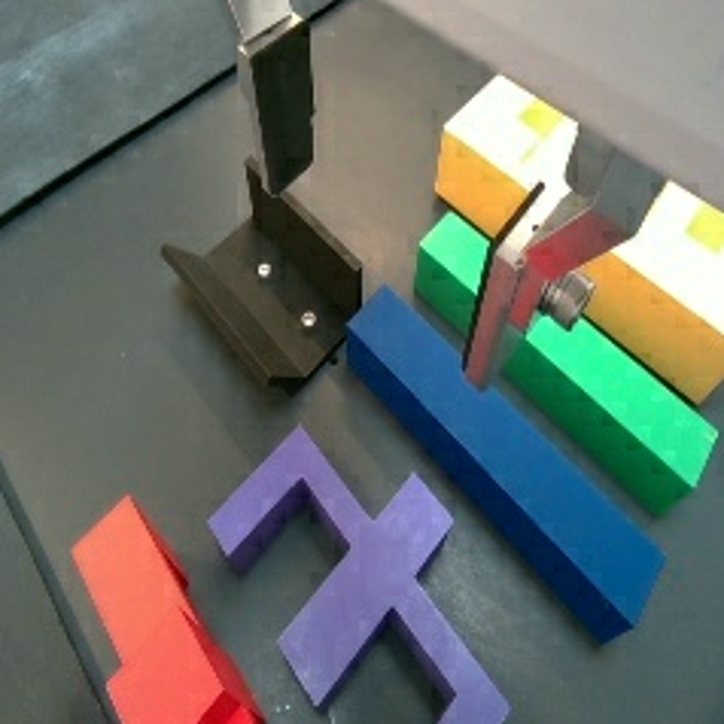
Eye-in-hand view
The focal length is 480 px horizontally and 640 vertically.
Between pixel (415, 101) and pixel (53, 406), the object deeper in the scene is pixel (415, 101).
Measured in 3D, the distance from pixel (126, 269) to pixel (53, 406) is 10 cm.
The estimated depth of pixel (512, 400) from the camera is 33 cm.
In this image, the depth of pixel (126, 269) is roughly 37 cm.
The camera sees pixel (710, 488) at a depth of 31 cm.
